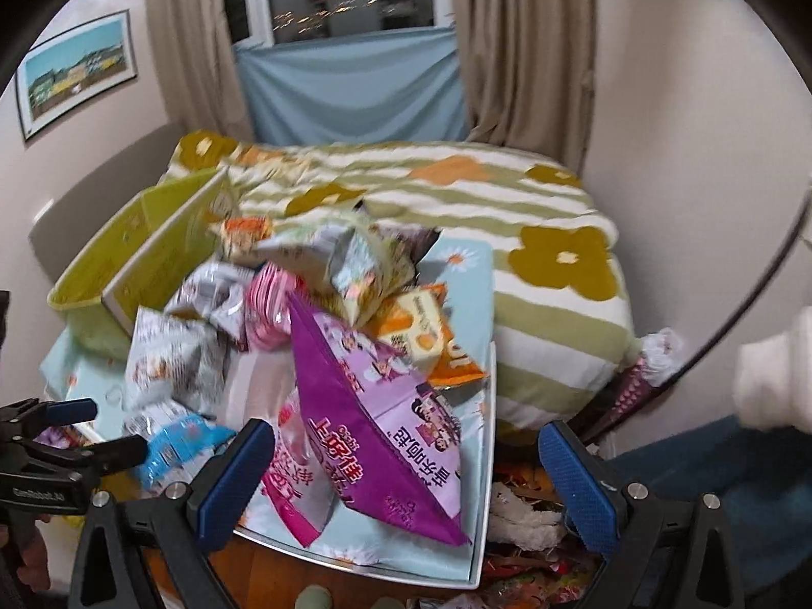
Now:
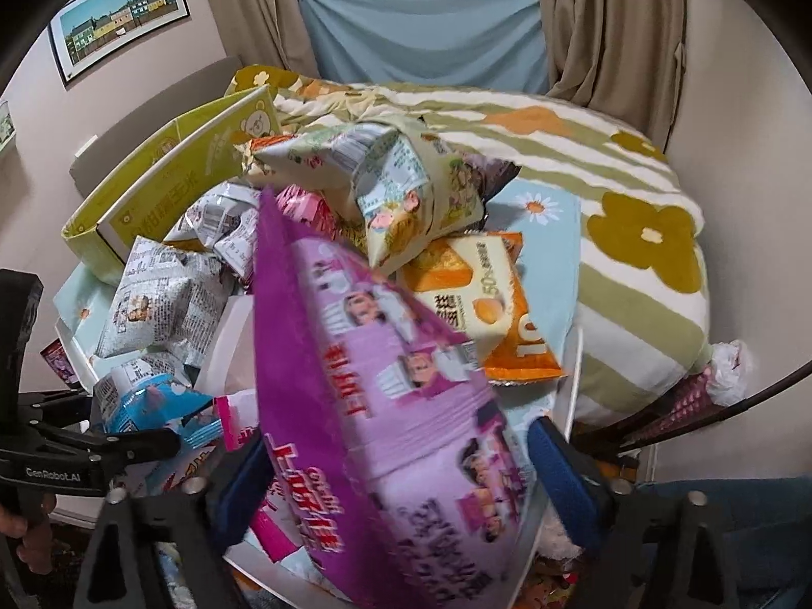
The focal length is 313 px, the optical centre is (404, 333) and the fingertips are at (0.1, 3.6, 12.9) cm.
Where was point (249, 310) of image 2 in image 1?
[253, 363]
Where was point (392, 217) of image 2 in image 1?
[359, 290]
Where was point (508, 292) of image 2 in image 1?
[438, 327]
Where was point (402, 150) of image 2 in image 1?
[358, 242]
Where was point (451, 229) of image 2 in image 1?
[394, 288]
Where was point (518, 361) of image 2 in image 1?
[453, 371]
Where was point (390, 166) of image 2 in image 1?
[351, 253]
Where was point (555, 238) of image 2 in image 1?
[473, 282]
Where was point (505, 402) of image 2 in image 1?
[451, 402]
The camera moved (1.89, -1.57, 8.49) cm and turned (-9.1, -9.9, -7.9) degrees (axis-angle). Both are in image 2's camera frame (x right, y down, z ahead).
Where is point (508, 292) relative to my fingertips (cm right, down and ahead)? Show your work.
Match in image 1: (438, 327)
Lens distortion: small
With the camera's turn undone = (438, 327) rotated by (9.1, 9.9, 7.9) degrees = (499, 285)
Disparity in x = 499 − 508 = -9 px, too small to triangulate
Depth by eye ≈ 17.1 cm
Right of the camera ≈ 5.9 cm
Down from the camera ≈ -2.3 cm
Offset = (right, down, depth) − fingertips = (5.9, -2.3, 17.1) − (0.1, 3.6, 12.9) = (5.8, -5.9, 4.2) cm
Between the fingers? no
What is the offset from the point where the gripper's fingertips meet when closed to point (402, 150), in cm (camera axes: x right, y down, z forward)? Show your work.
Match in image 1: (358, 242)
Lens distortion: too large to triangulate
Depth by eye ≈ 15.1 cm
Right of the camera ≈ -0.1 cm
Down from the camera ≈ -10.0 cm
Offset = (right, down, depth) − fingertips = (-0.1, -10.0, 15.1) − (0.1, 3.6, 12.9) = (-0.2, -13.6, 2.2) cm
Between the fingers? no
